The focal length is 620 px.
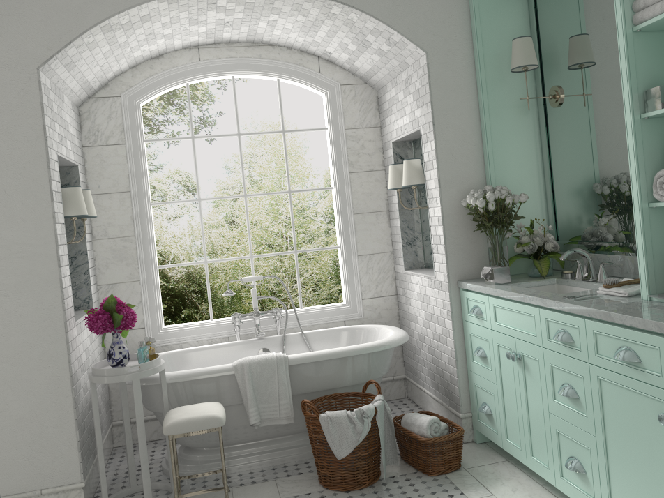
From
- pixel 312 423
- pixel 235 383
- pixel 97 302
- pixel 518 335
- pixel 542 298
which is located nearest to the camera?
pixel 542 298

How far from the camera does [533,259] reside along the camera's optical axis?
4135 millimetres

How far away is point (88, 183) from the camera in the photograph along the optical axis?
16.2 feet

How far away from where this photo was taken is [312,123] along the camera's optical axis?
1045 centimetres

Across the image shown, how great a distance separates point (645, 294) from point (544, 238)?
46.9 inches

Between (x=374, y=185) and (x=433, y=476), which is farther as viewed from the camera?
(x=374, y=185)

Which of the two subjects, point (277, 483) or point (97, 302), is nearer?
point (277, 483)

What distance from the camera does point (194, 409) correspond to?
3.77 m

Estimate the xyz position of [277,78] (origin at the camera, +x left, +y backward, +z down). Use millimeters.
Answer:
(470, -5260, -1464)

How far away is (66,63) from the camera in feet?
13.1

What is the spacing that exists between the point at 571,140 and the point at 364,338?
2.20 metres

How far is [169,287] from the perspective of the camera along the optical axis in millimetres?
10057

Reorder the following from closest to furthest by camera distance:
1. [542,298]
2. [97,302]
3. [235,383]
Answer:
1. [542,298]
2. [235,383]
3. [97,302]

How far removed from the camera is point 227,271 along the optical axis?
10241 mm

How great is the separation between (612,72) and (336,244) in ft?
23.9

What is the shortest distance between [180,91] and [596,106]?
7651 mm

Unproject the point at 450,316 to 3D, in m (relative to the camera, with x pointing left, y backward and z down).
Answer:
(-0.83, -4.35, 0.47)

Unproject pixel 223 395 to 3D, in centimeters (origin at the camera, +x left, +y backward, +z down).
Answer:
(73, -420, 98)

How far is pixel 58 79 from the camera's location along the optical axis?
4.11 meters

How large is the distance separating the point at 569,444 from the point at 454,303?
135 centimetres

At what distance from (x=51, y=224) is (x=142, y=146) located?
143 centimetres

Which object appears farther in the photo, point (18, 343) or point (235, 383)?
point (235, 383)

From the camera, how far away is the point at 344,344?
509 centimetres
